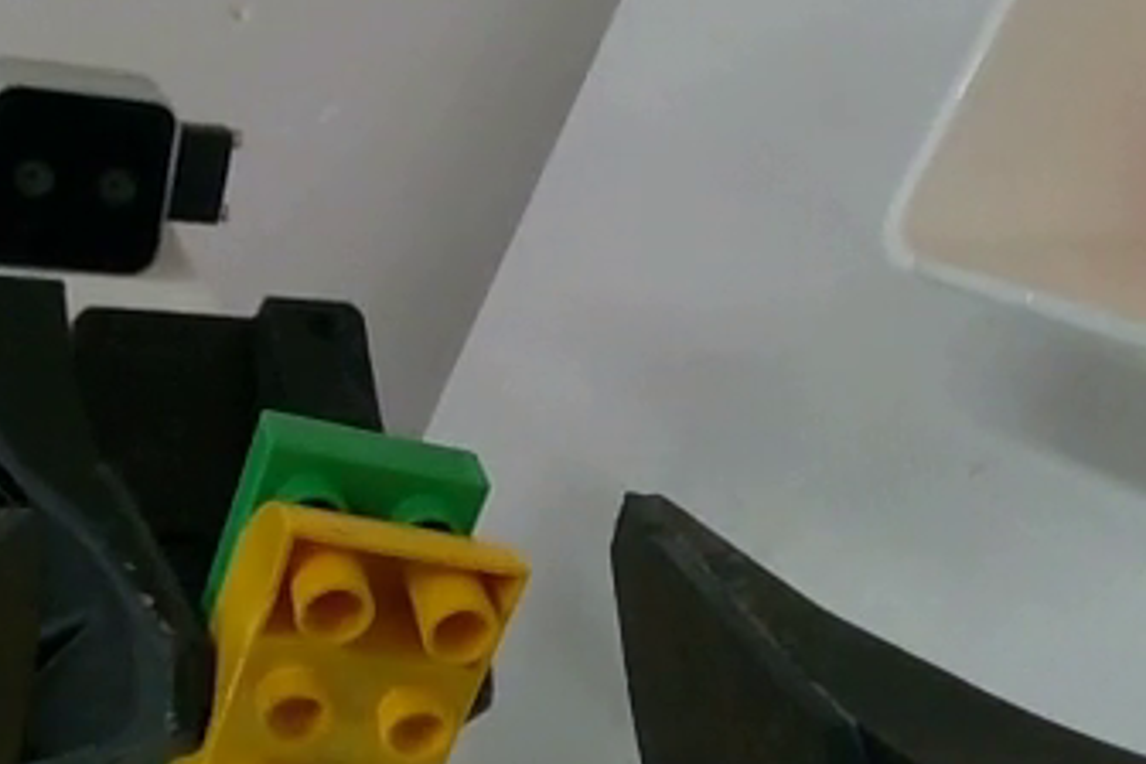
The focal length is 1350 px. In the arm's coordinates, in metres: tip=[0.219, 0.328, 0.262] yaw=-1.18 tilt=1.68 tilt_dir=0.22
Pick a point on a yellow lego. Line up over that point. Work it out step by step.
Yellow lego: at (356, 625)
Going straight down, the gripper lands: below the picture
Gap right in the picture: about -0.012 m
Gap up in the picture: about 0.000 m
Picture right, in the arm's axes = (cos(yaw), sin(yaw)) = (cos(-1.18), sin(-1.18)) = (0.381, -0.925)
Picture up, in the arm's axes = (-sin(yaw), cos(yaw)) = (0.925, 0.381)
Move = gap right * picture right + gap up * picture up = -0.012 * (0.381, -0.925) + 0.000 * (0.925, 0.381) = (-0.005, 0.011) m
New position = tip + move = (0.219, 0.328) + (-0.005, 0.011) = (0.214, 0.339) m
Distance to move = sqrt((-0.005)^2 + 0.011^2) = 0.012 m
Lined up already (within 0.02 m)? 0.012 < 0.02, so yes
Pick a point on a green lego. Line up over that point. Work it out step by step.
Green lego: at (305, 462)
Going straight down, the gripper lands: below the picture
Gap right in the picture: about -0.012 m
Gap up in the picture: about 0.024 m
Picture right, in the arm's axes = (cos(yaw), sin(yaw)) = (cos(-1.18), sin(-1.18)) = (0.381, -0.925)
Picture up, in the arm's axes = (-sin(yaw), cos(yaw)) = (0.925, 0.381)
Move = gap right * picture right + gap up * picture up = -0.012 * (0.381, -0.925) + 0.024 * (0.925, 0.381) = (0.018, 0.020) m
New position = tip + move = (0.219, 0.328) + (0.018, 0.020) = (0.237, 0.348) m
Distance to move = sqrt(0.018^2 + 0.020^2) = 0.027 m
Lined up already (within 0.02 m)? 0.027 >= 0.02, so no
